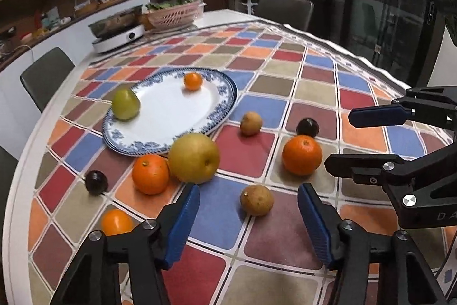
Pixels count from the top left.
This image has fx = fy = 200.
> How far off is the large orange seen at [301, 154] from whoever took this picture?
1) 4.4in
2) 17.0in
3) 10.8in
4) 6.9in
4
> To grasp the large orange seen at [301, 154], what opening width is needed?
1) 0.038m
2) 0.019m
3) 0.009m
1
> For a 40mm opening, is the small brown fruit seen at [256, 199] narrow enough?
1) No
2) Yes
2
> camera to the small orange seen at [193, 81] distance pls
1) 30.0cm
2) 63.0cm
1
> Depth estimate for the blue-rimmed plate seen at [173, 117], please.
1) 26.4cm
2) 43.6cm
1
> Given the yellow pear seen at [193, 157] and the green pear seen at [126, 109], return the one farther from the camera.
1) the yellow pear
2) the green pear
2
